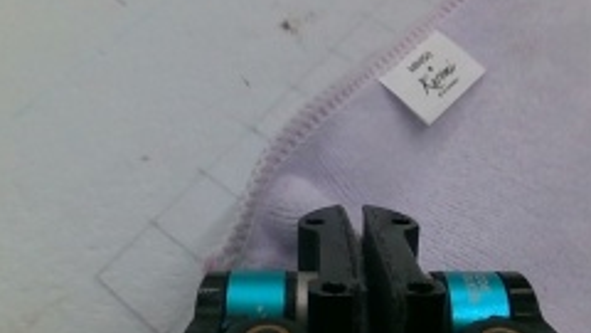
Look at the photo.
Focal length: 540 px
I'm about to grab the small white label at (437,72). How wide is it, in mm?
Looks like 20 millimeters.
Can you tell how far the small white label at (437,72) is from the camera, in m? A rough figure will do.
The small white label at (437,72) sits about 0.16 meters away.
